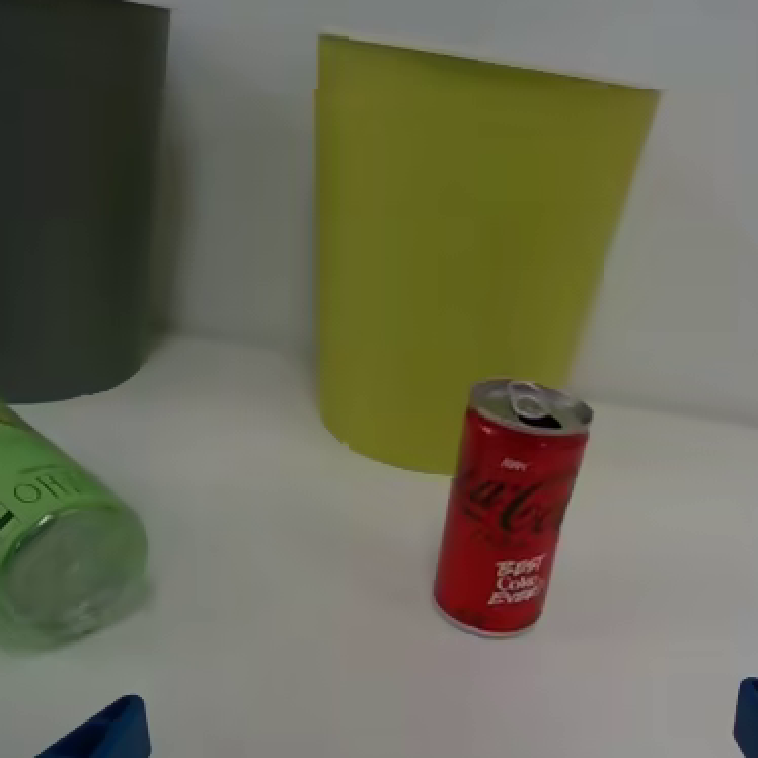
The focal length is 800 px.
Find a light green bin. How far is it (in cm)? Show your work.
Location: (473, 246)
Edges: (420, 471), (489, 64)
Span in pixels = √((489 - 420)² + (471 - 64)²) = 413 px
Physical span ≈ 22.5 cm
Depth = focal length × physical span / span in pixels = 800 × 22.5 / 413 = 43.6 cm
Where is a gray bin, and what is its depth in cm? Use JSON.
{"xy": [55, 185], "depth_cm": 43.1}
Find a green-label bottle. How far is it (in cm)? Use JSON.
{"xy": [37, 527], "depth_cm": 27.7}
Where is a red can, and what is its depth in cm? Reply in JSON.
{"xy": [507, 509], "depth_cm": 32.2}
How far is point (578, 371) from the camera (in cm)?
63.4
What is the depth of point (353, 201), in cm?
42.6
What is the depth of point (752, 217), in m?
0.572
